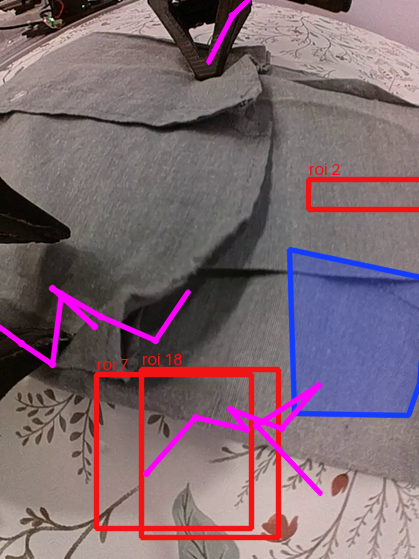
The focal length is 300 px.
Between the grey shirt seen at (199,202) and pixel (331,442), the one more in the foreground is pixel (331,442).
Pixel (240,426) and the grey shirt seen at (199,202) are 8.4 cm apart.
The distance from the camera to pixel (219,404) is 8.6 cm.
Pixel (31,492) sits 7.1 cm from the camera.
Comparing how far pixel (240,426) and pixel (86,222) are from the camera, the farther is pixel (86,222).
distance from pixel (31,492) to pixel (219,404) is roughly 7.4 cm
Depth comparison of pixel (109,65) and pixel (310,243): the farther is pixel (109,65).
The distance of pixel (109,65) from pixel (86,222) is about 14.6 cm.
